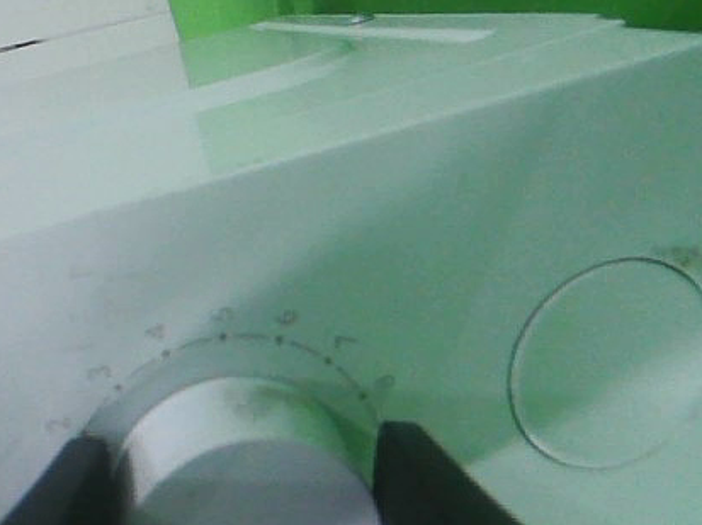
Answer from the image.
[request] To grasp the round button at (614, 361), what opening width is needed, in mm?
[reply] 34 millimetres.
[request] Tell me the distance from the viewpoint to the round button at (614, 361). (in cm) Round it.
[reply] 13 centimetres.
